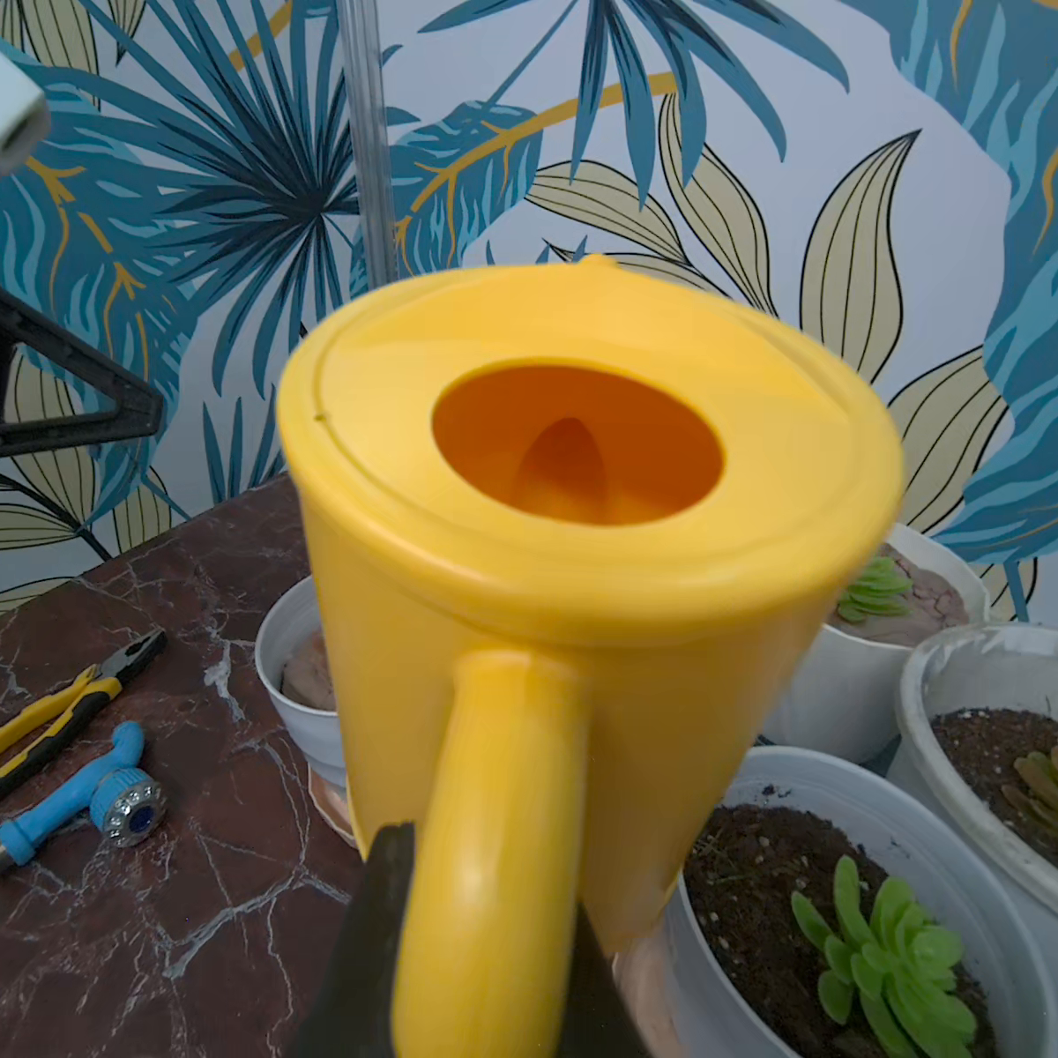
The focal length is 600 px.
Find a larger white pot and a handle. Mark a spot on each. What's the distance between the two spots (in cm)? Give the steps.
Larger white pot: pixel (830, 714), depth ≈ 36.6 cm
Handle: pixel (490, 909), depth ≈ 5.2 cm
Difference in the image plane ≈ 23.6 cm
Depth difference = 36.6 - 5.2 = 31.4 cm
Total distance = √(difference in the image plane² + depth difference²) = √(23.6² + 31.4²) = 39.3 cm
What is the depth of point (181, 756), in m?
0.433
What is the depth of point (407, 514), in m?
0.067
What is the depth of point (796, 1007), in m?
0.226
